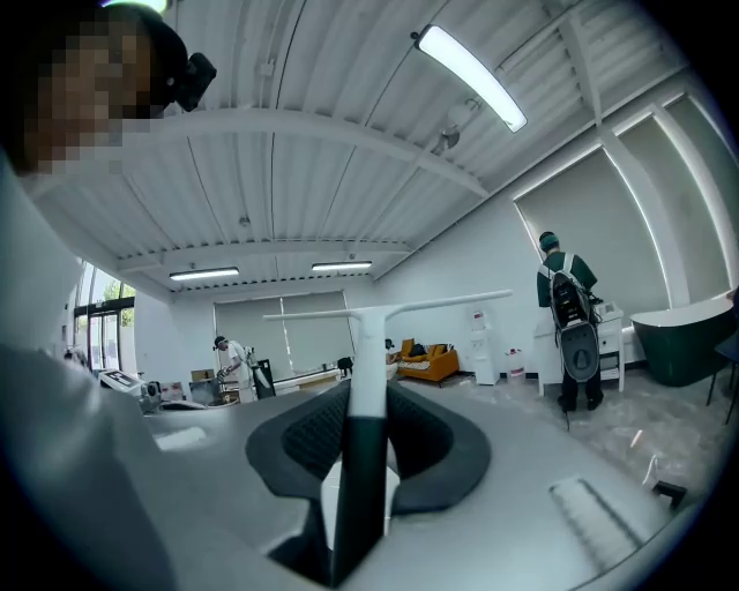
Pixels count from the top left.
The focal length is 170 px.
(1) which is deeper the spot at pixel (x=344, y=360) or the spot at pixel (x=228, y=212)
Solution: the spot at pixel (x=344, y=360)
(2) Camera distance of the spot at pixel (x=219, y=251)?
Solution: 2.15 m
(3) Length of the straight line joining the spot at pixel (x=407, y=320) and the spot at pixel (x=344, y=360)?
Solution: 2.01 m
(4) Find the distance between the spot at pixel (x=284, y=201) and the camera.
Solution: 1.82 m
